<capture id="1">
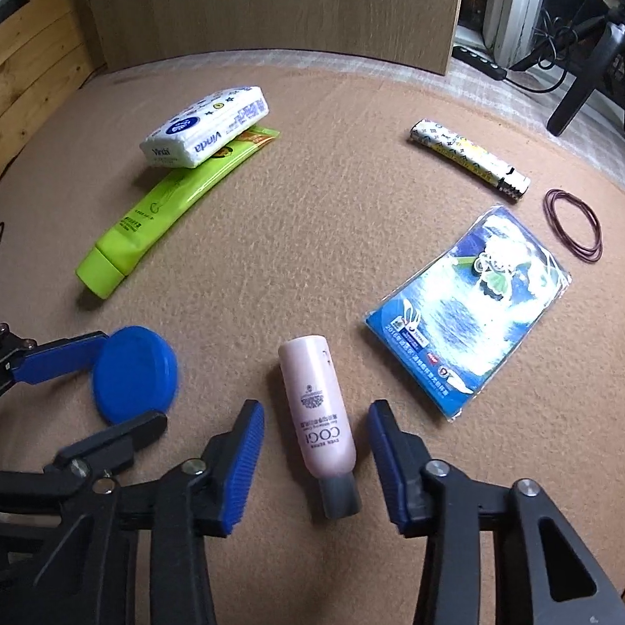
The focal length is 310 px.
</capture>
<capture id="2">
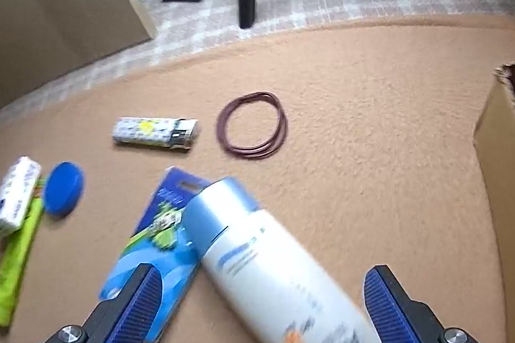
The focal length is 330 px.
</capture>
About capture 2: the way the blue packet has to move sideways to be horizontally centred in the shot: right.
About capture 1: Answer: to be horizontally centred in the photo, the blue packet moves left.
